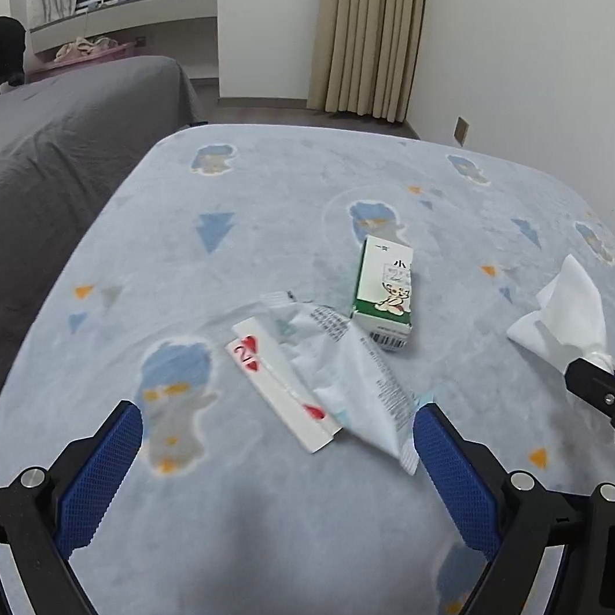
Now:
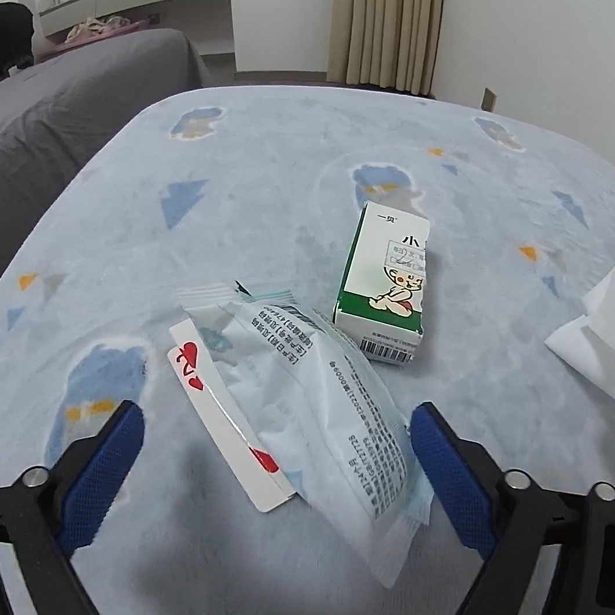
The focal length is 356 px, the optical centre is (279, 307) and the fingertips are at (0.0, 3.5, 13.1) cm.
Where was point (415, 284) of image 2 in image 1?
[404, 294]
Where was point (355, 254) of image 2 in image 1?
[362, 273]
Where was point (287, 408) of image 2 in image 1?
[333, 370]
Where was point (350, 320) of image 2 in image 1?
[363, 317]
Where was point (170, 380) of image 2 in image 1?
[231, 366]
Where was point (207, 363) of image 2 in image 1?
[270, 347]
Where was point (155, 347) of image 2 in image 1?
[215, 343]
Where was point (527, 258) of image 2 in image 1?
[488, 275]
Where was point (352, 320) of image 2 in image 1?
[364, 318]
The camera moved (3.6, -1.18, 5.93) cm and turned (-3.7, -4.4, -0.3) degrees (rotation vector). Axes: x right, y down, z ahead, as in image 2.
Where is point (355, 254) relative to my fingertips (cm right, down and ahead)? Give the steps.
In image 1: (362, 273)
Lens distortion: small
Without the rotation = (362, 273) rotated by (3.7, 4.4, 0.3) degrees = (392, 249)
Parallax in x = 392 - 355 = 37 px
Pixels from centre = 392 - 279 = 113 px
Depth = (focal length * move right - pixels from centre * move ahead) / parallax = (356 * 3.6 - 113 * 5.93) / 37 = (1281.6 - 670.09) / 37 = 611.51 / 37 = 16.5 cm
Right of the camera: about 3.6 cm
Down from the camera: about -2.6 cm
From the fingertips = (right, down, depth) - fingertips = (3.6, -2.6, 16.5) - (0.0, 3.5, 13.1) = (3.6, -6.1, 3.4) cm
Is that point where the fingertips would close? no
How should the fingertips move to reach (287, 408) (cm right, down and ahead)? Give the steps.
In image 1: (333, 370)
Lens distortion: small
Without the rotation = (333, 370) rotated by (3.7, 4.4, 0.3) degrees = (360, 348)
Parallax in x = 360 - 287 = 73 px
Pixels from centre = 360 - 279 = 81 px
Depth = (focal length * move right - pixels from centre * move ahead) / parallax = (356 * 3.6 - 81 * 5.93) / 73 = (1281.6 - 480.33) / 73 = 801.27 / 73 = 11.0 cm
Right of the camera = (x - centre x) * depth / focal length = (287 - 279) * 11.0 / 356 = 0.2 cm
Down from the camera = (y - centre y) * depth / focal length = (408 - 307) * 11.0 / 356 = 3.1 cm
From the fingertips = (right, down, depth) - fingertips = (0.2, 3.1, 11.0) - (0.0, 3.5, 13.1) = (0.2, -0.4, -2.1) cm
Is that point where the fingertips would close? yes
